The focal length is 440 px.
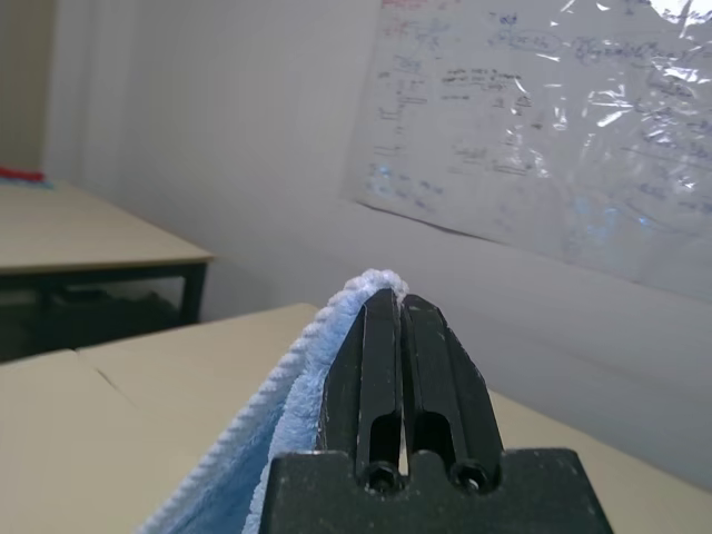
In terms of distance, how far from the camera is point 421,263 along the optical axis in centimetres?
126.4

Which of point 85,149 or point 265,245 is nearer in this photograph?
point 265,245

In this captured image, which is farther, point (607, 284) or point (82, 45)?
point (82, 45)

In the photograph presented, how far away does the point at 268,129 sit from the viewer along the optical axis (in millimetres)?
1546

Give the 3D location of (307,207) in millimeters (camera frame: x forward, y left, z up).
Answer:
(1480, 140, 199)

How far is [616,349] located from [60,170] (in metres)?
2.402

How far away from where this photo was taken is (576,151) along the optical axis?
3.315 feet

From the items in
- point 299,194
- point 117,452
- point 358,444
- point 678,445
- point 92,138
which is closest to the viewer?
point 358,444

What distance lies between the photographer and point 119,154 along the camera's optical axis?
6.840ft

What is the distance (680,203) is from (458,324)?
1.893ft

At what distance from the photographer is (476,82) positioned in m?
1.123

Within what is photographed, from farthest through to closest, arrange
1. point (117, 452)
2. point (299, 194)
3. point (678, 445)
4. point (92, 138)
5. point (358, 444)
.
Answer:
point (92, 138) > point (299, 194) > point (678, 445) > point (117, 452) > point (358, 444)

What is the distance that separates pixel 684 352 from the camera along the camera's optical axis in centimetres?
93.2

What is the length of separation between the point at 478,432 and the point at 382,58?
135.3cm

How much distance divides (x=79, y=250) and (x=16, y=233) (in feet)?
0.582

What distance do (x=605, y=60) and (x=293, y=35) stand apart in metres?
0.944

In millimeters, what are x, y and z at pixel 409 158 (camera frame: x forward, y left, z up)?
(1251, -173, 308)

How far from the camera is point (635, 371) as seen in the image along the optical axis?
3.231 feet

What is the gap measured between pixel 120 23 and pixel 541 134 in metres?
1.916

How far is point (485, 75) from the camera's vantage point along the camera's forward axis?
43.64 inches

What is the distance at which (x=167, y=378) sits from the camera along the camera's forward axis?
2.221 feet

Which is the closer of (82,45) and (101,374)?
(101,374)

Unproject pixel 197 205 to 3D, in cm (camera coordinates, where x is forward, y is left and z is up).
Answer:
(181.1, 62.6, 25.4)
